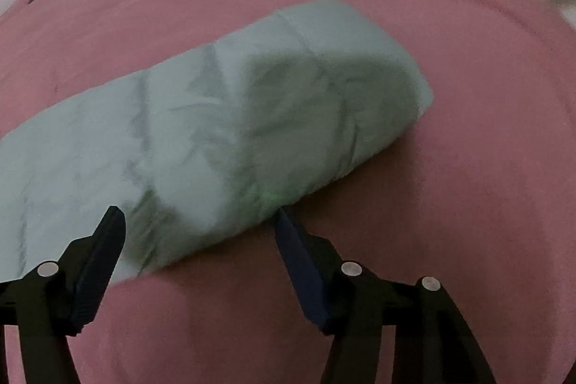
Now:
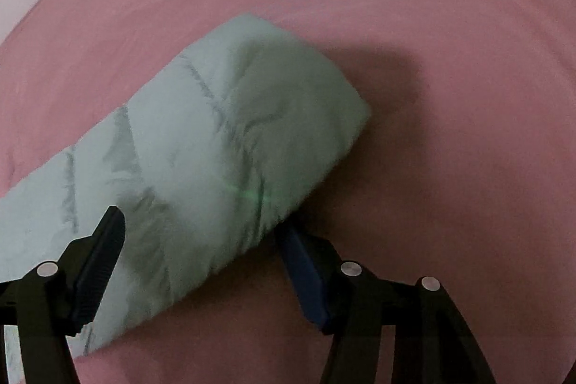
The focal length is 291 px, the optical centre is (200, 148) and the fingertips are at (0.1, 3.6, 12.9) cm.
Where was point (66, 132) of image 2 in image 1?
[122, 60]
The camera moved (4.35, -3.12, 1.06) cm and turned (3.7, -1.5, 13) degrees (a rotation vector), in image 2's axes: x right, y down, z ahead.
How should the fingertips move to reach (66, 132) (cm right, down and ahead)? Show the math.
In image 1: (122, 60)
Lens distortion: too large to triangulate
Estimated depth ≈ 22.3 cm
Right of the camera ≈ -11.1 cm
Down from the camera ≈ -1.4 cm
Offset = (right, down, depth) − fingertips = (-11.1, -1.4, 22.3) − (0.1, 3.6, 12.9) = (-11.2, -5.0, 9.4) cm
Is that point where the fingertips would close? no
